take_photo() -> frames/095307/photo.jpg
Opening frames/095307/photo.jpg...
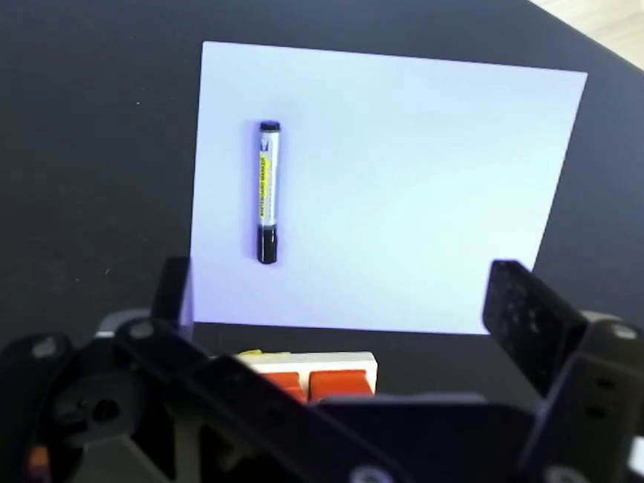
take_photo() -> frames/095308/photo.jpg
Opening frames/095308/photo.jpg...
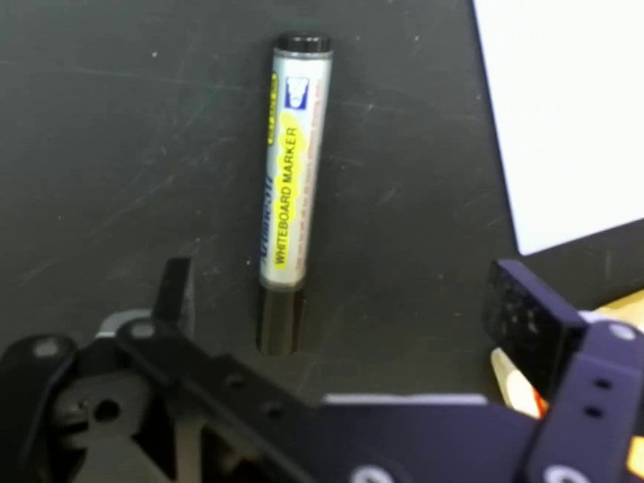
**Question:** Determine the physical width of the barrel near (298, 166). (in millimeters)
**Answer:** 18 mm

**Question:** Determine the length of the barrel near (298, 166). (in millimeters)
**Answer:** 95 mm

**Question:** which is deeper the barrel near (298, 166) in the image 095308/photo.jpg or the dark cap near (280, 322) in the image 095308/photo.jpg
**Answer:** the dark cap

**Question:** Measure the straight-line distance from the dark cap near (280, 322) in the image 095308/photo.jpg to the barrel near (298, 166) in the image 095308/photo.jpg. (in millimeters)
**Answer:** 71 mm

